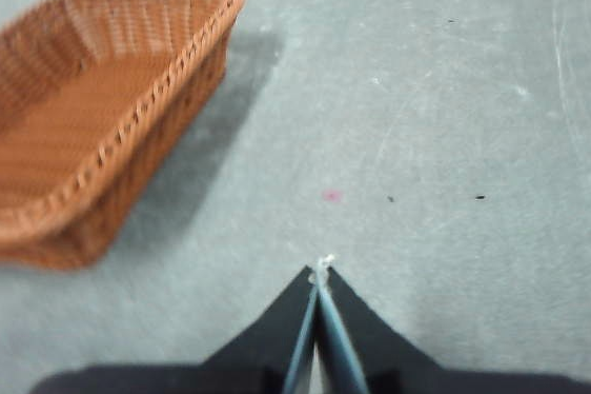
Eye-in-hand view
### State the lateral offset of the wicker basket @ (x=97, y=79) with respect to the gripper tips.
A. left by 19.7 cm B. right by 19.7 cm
A. left by 19.7 cm

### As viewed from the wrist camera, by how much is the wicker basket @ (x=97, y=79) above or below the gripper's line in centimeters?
up by 0.7 cm

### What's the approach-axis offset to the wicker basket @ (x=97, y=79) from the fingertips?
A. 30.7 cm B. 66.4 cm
A. 30.7 cm

